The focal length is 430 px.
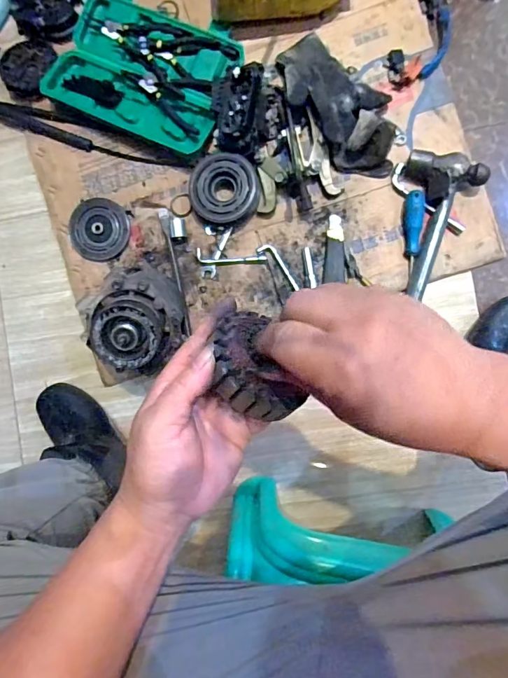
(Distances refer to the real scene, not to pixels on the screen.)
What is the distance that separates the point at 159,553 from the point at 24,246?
680mm

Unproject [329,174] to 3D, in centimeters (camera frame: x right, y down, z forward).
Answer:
(12.2, -26.5, 69.7)

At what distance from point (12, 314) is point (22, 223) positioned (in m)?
0.165

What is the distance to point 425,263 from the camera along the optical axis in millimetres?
673

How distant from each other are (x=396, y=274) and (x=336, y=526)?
1.367 ft

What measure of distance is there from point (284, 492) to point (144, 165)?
23.79 inches

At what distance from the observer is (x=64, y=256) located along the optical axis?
0.760 metres

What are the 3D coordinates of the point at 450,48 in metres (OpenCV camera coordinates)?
(0.323, -0.477, 0.713)

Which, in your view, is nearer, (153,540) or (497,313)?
(153,540)

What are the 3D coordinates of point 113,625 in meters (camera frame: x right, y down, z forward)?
(-0.084, 0.171, 0.259)

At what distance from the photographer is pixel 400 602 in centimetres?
33.1

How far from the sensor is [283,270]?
71.4 centimetres

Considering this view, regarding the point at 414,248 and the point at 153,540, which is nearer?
the point at 153,540

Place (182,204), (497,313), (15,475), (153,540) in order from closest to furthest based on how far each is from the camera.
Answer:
(153,540)
(15,475)
(497,313)
(182,204)

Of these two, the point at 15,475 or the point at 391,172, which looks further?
the point at 391,172

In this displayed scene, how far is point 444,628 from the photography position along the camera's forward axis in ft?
1.025

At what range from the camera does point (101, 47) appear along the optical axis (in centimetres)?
74.8

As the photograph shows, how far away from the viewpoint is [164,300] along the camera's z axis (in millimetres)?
595

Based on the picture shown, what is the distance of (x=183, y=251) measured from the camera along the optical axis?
0.736 m

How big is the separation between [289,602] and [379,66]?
766 millimetres

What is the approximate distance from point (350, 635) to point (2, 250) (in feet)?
2.603

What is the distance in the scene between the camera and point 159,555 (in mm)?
279

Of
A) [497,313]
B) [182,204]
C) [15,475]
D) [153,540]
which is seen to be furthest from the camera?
[182,204]
